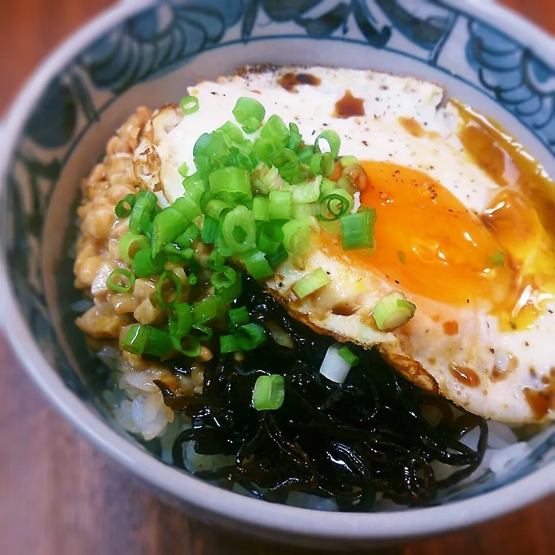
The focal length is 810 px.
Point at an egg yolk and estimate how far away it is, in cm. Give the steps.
Pixel: (430, 239)
Endpoints: (361, 163), (499, 300)
Size in the image = √((499 − 361)² + (300 − 163)²) = 194 px
Physical size ≈ 4.3 cm
Distance = focal length × physical size ÷ size in the image = 810 × 4.3 ÷ 194 = 18.0 cm
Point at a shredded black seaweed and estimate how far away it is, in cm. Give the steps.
Pixel: (322, 424)
Endpoints: (158, 384), (480, 461)
Size in the image = √((480 − 158)² + (461 − 384)²) = 331 px
Physical size ≈ 7.1 cm
Distance = focal length × physical size ÷ size in the image = 810 × 7.1 ÷ 331 = 17.4 cm
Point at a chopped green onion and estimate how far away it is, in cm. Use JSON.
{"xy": [239, 229], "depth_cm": 16.4}
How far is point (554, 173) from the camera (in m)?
0.208
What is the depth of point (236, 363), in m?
0.173
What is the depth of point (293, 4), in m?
0.214
